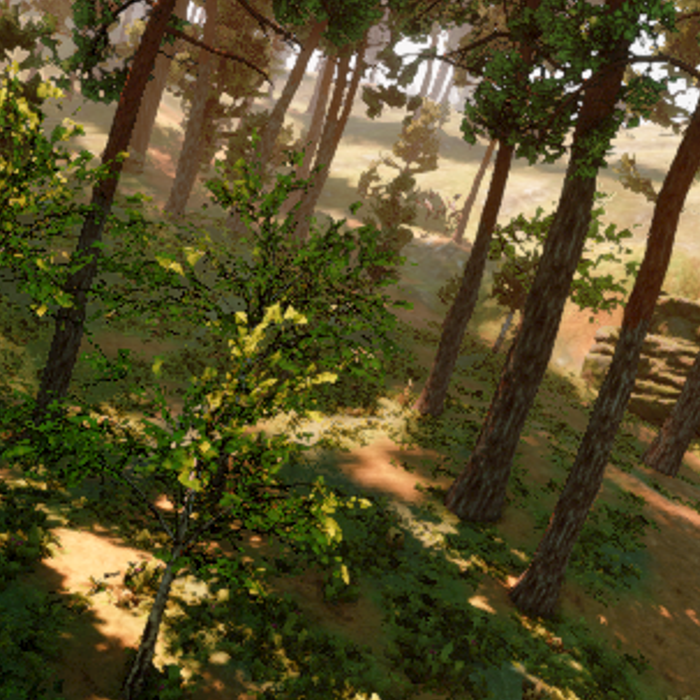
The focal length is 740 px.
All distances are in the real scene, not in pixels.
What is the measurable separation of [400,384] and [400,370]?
1.82 meters

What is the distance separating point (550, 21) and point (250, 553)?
39.3ft

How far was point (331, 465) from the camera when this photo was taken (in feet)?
62.9

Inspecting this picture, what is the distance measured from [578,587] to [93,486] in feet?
34.9

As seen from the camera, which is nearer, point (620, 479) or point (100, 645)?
point (100, 645)

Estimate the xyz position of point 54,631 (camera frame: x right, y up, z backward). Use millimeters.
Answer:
(-4309, -4036, -10812)

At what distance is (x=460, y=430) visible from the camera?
2265cm

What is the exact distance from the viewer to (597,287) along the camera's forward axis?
2745cm

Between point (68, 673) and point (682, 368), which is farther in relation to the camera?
point (682, 368)

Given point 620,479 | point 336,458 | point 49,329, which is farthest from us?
point 49,329

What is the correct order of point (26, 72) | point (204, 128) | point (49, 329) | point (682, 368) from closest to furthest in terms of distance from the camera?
1. point (49, 329)
2. point (682, 368)
3. point (204, 128)
4. point (26, 72)

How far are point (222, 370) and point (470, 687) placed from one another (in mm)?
15328

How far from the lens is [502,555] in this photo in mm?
16952

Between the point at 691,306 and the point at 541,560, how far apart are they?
953 inches

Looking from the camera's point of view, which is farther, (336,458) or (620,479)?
(620,479)

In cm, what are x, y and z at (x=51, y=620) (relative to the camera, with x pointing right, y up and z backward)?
(-445, -397, -1107)

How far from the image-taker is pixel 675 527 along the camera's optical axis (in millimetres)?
21072

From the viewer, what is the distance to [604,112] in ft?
52.2

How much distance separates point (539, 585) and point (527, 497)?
4.53 metres

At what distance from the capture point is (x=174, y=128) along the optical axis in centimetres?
6317

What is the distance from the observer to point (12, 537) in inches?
479

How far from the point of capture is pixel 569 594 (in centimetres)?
1627

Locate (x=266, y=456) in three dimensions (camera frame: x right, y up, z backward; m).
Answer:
(-1.24, -1.50, -10.82)
